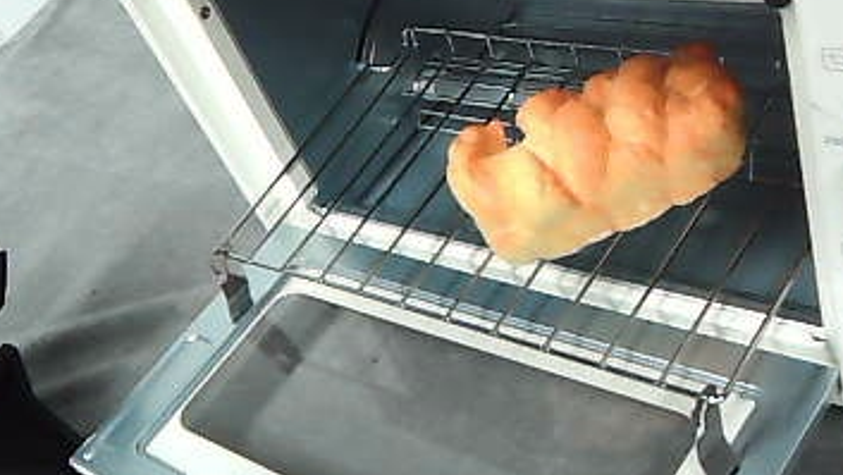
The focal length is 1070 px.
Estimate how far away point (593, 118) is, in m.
0.38
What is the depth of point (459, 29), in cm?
53.4
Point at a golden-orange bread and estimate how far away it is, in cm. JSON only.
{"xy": [617, 153], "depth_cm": 37.5}
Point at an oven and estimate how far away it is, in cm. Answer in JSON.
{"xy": [478, 454], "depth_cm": 46.4}
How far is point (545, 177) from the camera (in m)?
0.38
